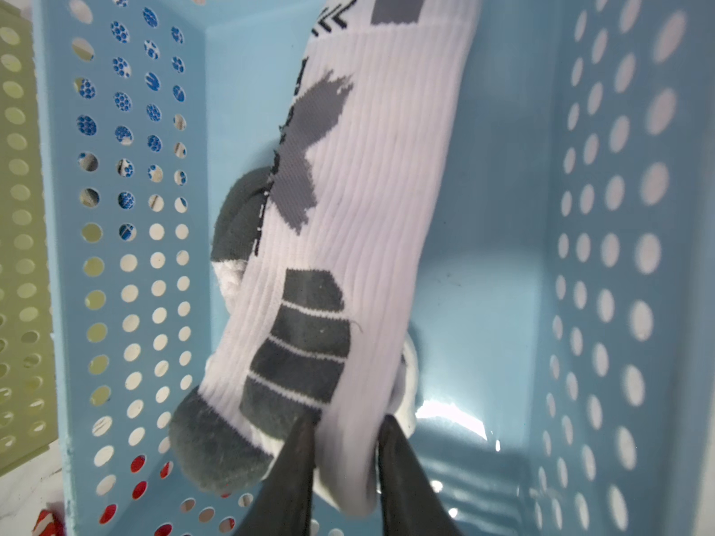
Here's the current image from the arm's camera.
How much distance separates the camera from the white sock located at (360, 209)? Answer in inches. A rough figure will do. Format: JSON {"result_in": 5}
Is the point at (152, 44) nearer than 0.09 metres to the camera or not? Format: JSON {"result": false}
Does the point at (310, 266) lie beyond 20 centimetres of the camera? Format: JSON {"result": false}
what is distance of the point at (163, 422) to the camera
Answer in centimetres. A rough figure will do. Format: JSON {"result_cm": 17}
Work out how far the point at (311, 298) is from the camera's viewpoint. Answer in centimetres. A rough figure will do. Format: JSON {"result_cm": 11}
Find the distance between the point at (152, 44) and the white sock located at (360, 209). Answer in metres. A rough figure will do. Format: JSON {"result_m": 0.14}
